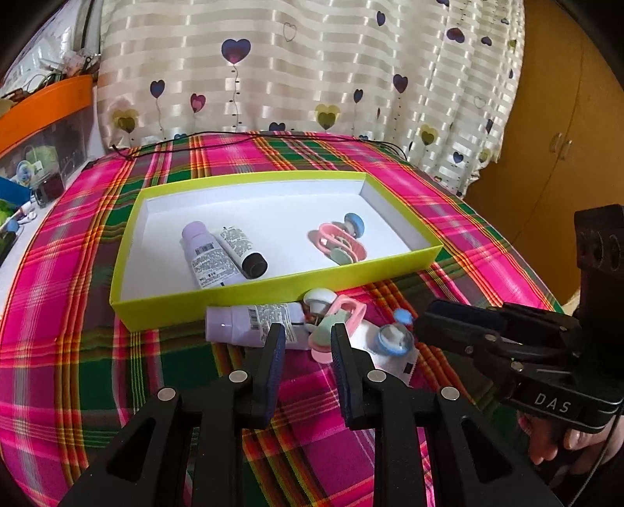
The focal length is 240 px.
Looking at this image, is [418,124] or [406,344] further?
[418,124]

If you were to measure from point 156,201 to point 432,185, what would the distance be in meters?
0.503

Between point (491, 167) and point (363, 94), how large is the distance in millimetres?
726

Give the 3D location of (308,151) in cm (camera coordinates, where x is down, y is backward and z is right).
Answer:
(-23.5, -44.6, -0.4)

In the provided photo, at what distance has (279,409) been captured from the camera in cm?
12.6

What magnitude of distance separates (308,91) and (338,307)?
59.0cm

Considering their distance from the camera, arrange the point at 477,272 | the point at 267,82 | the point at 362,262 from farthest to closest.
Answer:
the point at 267,82 → the point at 477,272 → the point at 362,262

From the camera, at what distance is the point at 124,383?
11.0cm

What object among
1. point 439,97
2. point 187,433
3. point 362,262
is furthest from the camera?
point 439,97

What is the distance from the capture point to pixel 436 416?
6.0 cm

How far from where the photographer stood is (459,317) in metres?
0.138

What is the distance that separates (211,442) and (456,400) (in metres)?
0.078

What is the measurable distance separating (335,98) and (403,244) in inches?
20.34

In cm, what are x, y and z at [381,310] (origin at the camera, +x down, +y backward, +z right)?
(3.6, -19.2, 5.9)

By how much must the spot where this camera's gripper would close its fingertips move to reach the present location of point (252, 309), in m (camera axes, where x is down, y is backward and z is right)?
(-0.008, -0.022, -0.038)

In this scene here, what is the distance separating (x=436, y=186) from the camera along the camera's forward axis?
0.456 m

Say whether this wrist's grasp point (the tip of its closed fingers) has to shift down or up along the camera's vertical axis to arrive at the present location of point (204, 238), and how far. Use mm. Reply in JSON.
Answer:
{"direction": "up", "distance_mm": 58}

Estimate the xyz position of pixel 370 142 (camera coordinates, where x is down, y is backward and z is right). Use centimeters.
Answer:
(-35.4, -60.0, 17.0)

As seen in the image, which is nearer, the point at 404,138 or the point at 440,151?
the point at 404,138

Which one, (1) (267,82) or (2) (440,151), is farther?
(2) (440,151)

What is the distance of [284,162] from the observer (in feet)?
1.247

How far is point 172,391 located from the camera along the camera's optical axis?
0.067m

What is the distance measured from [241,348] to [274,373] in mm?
69

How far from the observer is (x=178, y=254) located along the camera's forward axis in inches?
7.62

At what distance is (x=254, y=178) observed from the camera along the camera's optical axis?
25.7 centimetres

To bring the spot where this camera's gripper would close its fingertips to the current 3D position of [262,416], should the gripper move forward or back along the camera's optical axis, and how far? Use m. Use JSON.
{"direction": "back", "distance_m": 0.063}

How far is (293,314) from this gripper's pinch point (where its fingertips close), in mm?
42
